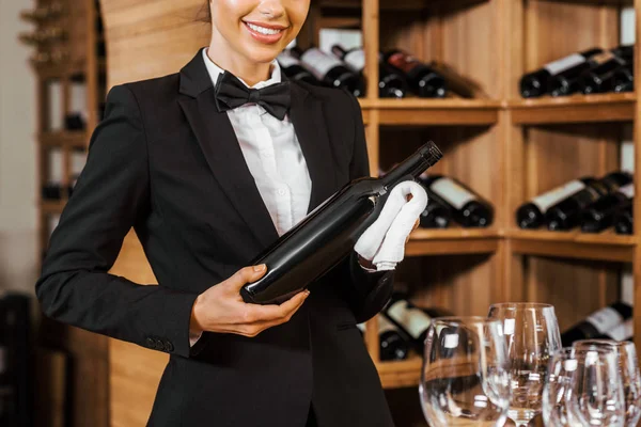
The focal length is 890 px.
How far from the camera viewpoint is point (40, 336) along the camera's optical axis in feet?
16.0

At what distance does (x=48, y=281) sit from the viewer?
4.06 feet

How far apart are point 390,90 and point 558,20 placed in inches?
25.5

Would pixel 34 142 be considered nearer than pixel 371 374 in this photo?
No

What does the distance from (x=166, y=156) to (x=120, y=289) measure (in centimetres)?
20

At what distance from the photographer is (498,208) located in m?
2.76

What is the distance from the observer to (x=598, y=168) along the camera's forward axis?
2908 millimetres

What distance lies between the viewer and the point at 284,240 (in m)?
1.11

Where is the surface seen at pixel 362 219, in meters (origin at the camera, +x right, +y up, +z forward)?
(0.05, -0.01, 1.15)

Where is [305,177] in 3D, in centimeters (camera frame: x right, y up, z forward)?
(-2, 6, 138)

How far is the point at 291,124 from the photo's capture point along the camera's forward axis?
1.42 m

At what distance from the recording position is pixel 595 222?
8.30ft

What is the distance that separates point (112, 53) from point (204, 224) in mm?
1405

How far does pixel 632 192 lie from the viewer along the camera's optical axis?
2.51 meters

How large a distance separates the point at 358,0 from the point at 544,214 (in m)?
0.89

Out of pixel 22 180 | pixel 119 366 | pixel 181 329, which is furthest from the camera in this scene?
pixel 22 180

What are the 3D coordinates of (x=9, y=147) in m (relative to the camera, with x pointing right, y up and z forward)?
(-1.76, 0.37, 5.03)

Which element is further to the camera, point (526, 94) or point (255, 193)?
point (526, 94)

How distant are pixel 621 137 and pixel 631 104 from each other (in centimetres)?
55

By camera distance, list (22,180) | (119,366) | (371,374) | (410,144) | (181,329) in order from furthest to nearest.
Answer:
1. (22,180)
2. (410,144)
3. (119,366)
4. (371,374)
5. (181,329)

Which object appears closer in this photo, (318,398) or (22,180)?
(318,398)

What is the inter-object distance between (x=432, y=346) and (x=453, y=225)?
1.88 m

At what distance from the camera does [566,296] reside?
2.92m
